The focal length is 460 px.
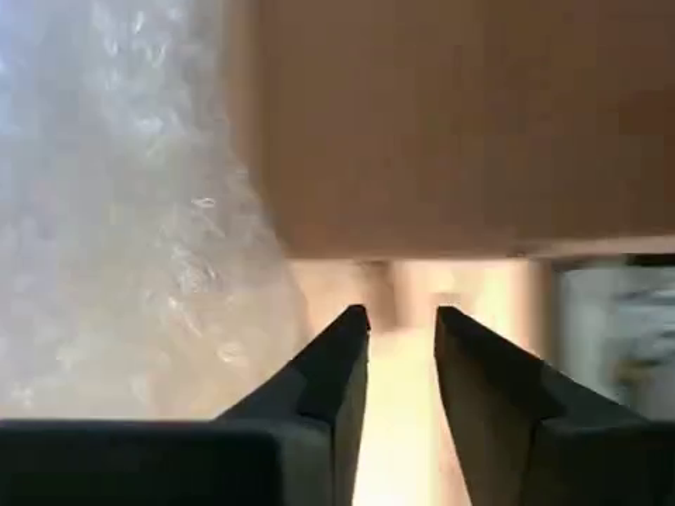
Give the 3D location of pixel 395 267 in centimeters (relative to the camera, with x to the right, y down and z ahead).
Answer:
(3.9, 1.0, 29.9)

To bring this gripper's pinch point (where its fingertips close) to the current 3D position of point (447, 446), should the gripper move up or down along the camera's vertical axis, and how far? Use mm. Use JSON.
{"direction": "down", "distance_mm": 130}

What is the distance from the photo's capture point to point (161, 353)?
22.2 centimetres

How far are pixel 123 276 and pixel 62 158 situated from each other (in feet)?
0.179

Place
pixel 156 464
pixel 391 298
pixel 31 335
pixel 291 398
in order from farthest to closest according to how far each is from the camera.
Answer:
pixel 391 298 > pixel 31 335 > pixel 291 398 > pixel 156 464

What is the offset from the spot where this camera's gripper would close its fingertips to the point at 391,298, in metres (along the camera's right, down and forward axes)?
(0.017, 0.011, 0.193)

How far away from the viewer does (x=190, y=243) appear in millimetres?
227

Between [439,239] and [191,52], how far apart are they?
148mm

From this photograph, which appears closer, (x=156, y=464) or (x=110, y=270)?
(x=156, y=464)

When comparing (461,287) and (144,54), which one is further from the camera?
(461,287)

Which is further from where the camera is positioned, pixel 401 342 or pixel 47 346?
pixel 401 342

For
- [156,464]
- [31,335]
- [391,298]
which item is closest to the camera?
[156,464]

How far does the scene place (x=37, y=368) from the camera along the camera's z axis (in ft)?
0.641

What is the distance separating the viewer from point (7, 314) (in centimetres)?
18.9

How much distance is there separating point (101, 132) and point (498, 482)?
20.4 centimetres

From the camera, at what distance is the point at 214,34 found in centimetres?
22.7

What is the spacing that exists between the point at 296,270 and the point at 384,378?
0.100 meters

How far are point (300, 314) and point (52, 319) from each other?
11.8cm

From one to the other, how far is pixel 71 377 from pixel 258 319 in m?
0.087

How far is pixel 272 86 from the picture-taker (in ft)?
0.763

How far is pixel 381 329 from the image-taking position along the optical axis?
0.297 metres

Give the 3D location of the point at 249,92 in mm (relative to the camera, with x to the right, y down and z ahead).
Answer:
(-45, -83, 239)

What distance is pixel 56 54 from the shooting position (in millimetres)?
192

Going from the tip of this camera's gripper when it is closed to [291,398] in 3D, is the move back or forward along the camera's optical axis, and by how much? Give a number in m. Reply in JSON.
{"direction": "back", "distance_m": 0.044}

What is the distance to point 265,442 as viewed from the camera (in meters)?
0.035

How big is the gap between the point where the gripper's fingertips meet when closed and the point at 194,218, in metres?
0.153

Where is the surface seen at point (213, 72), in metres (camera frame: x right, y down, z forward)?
(-0.060, -0.088, 0.228)
